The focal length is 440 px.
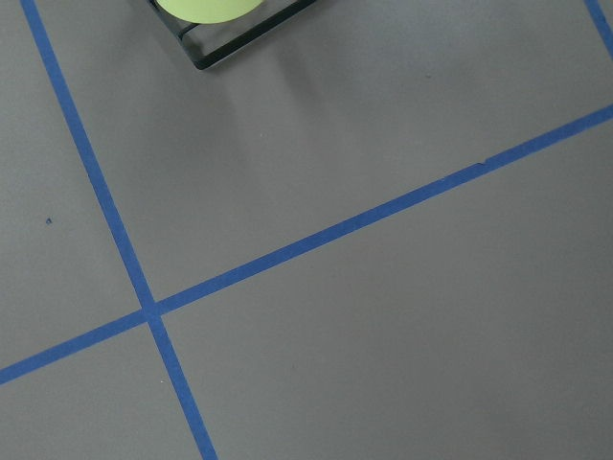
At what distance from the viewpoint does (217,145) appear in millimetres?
338

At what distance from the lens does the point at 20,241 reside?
0.331 metres

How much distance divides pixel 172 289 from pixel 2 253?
130 millimetres

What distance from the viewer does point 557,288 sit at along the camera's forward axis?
0.334 meters

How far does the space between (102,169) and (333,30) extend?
0.680 ft

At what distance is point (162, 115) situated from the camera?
33.9 centimetres

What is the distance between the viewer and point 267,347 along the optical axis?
32.8cm

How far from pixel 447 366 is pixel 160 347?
0.697 ft

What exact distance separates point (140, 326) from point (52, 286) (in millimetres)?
72

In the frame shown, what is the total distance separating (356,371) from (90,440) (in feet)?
0.656

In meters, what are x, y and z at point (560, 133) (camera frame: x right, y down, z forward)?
(0.196, -0.076, 0.343)

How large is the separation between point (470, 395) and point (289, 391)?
0.438 ft

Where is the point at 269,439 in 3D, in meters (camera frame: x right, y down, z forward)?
(-0.027, 0.151, 0.324)

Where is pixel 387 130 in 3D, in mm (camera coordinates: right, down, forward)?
(62, -78, 341)

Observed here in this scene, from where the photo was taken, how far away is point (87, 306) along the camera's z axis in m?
0.328

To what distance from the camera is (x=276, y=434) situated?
324 mm

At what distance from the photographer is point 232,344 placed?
32.8 centimetres

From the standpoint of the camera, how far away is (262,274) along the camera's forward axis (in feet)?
1.089
